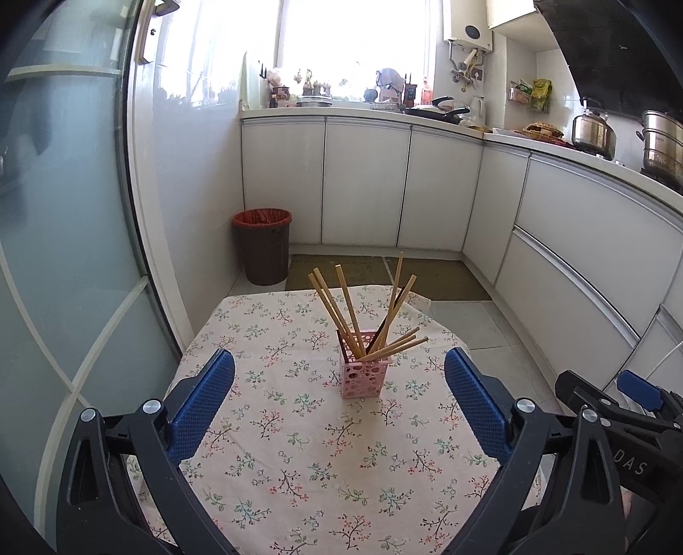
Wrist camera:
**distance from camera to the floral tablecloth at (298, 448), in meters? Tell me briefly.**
0.34 m or so.

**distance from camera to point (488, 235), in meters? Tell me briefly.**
1.14 m or so.

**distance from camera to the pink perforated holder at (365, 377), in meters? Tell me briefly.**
0.40 m or so.

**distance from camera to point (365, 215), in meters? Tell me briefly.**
1.31 m or so.

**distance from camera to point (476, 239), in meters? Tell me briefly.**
1.26 m or so.

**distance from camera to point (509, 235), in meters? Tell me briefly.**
0.97 m or so.

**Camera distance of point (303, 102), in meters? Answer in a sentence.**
I'd say 1.34 m.

